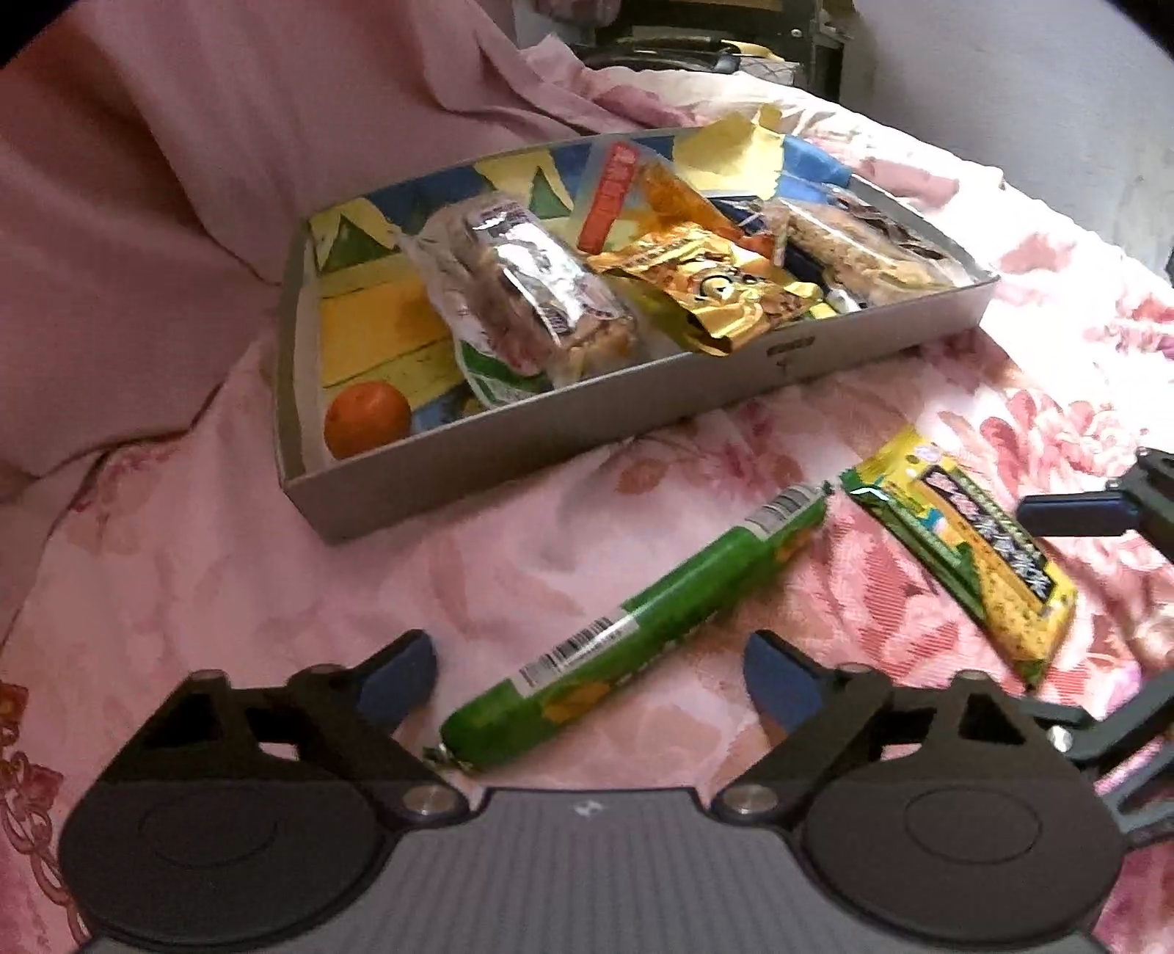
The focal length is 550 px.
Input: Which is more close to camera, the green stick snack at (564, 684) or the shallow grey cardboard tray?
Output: the green stick snack
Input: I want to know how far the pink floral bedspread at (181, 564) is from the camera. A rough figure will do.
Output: 16 centimetres
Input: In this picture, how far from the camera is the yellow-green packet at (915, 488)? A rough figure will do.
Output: 18 centimetres
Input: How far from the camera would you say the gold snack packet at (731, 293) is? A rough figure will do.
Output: 18 centimetres
